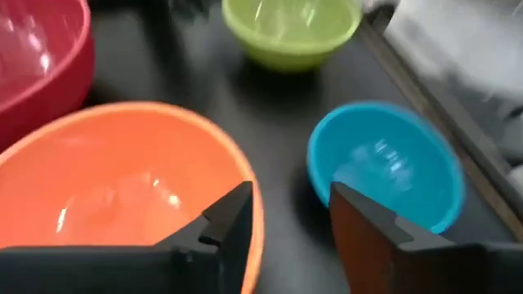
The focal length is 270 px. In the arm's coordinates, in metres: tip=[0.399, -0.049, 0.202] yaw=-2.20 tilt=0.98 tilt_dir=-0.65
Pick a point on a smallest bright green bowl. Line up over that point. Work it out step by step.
Smallest bright green bowl: at (291, 32)
Going straight down, the gripper lands at: (265, 280)
Gap right in the image ≈ 0.049 m
Gap up in the image ≈ 0.404 m
Image right, in the arm's axes = (cos(yaw), sin(yaw)) = (cos(-2.20), sin(-2.20)) = (-0.589, -0.808)
Image up, in the arm's axes = (-sin(yaw), cos(yaw)) = (0.808, -0.589)
Move = gap right · image right + gap up · image up = 0.049 · (-0.589, -0.808) + 0.404 · (0.808, -0.589) = (0.298, -0.278) m
Goal = tip + move = (0.399, -0.049) + (0.298, -0.278) = (0.697, -0.327) m
Length of the move = √(0.298² + (-0.278)²) = 0.408 m
Already lined up (within 0.02 m)? 0.408 ≥ 0.02, so no
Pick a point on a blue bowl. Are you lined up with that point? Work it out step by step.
Blue bowl: at (378, 151)
Going straight down, the gripper lands at: (265, 280)
Gap right in the image ≈ 0.150 m
Gap up in the image ≈ 0.151 m
Image right, in the arm's axes = (cos(yaw), sin(yaw)) = (cos(-2.20), sin(-2.20)) = (-0.589, -0.808)
Image up, in the arm's axes = (-sin(yaw), cos(yaw)) = (0.808, -0.589)
Move = gap right · image right + gap up · image up = 0.150 · (-0.589, -0.808) + 0.151 · (0.808, -0.589) = (0.034, -0.210) m
Goal = tip + move = (0.399, -0.049) + (0.034, -0.210) = (0.433, -0.259) m
Length of the move = √(0.034² + (-0.210)²) = 0.213 m
Lined up (within 0.02 m)? 0.213 ≥ 0.02, so no
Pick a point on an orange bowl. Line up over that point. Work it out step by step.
Orange bowl: at (115, 175)
Going straight down, the gripper lands at: (265, 280)
Gap right in the image ≈ -0.175 m
Gap up in the image ≈ 0.105 m
Image right, in the arm's axes = (cos(yaw), sin(yaw)) = (cos(-2.20), sin(-2.20)) = (-0.589, -0.808)
Image up, in the arm's axes = (-sin(yaw), cos(yaw)) = (0.808, -0.589)
Move = gap right · image right + gap up · image up = -0.175 · (-0.589, -0.808) + 0.105 · (0.808, -0.589) = (0.188, 0.080) m
Goal = tip + move = (0.399, -0.049) + (0.188, 0.080) = (0.587, 0.031) m
Length of the move = √(0.188² + 0.080²) = 0.204 m
Already lined up (within 0.02 m)? 0.204 ≥ 0.02, so no
